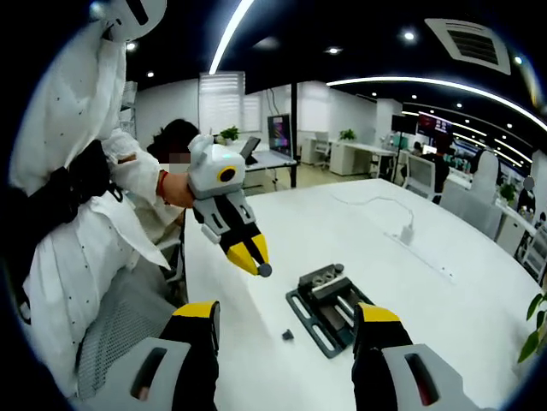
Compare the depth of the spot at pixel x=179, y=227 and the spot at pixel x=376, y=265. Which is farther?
the spot at pixel x=179, y=227
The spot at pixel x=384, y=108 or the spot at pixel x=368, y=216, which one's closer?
the spot at pixel x=368, y=216
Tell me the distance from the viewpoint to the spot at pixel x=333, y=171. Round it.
about 13 feet
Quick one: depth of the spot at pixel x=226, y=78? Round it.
about 11 feet
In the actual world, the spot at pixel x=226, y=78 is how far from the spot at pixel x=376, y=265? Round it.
about 16 feet
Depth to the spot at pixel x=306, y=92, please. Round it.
about 14 feet
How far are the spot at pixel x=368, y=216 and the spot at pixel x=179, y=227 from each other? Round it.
about 3 feet
